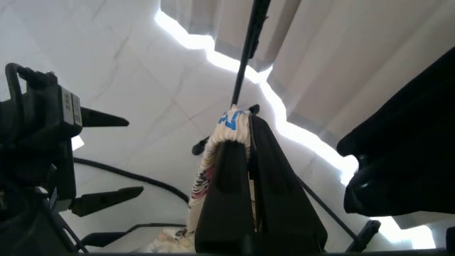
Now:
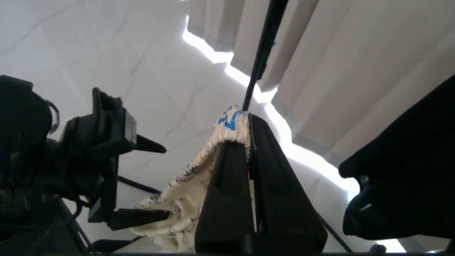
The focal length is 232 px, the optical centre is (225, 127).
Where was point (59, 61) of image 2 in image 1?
[34, 46]
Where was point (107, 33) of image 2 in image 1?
[86, 14]
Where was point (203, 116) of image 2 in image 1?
[194, 100]
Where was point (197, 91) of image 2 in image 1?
[186, 73]
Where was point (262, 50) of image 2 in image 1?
[254, 24]
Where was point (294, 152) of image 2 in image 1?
[289, 131]
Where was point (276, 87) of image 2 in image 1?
[271, 66]
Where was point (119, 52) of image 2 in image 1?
[100, 35]
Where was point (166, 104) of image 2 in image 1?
[154, 89]
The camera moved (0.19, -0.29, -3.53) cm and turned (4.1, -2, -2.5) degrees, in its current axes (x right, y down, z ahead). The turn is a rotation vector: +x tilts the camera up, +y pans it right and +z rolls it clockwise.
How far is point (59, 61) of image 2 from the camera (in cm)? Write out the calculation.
In image 1: (34, 46)
Lens distortion: small
With the camera's turn undone = (34, 46) rotated by (-4.1, 2, 2.5) degrees = (54, 58)
Shift in x = 54 - 59 = -5 px, too small to triangulate
Estimated depth ~ 125.0 cm
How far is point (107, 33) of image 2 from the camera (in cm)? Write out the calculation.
In image 1: (86, 14)
Lens distortion: small
With the camera's turn undone = (86, 14) rotated by (-4.1, 2, 2.5) degrees = (105, 30)
Shift in y = 30 - 33 = -3 px, too small to triangulate
Estimated depth ~ 141.1 cm
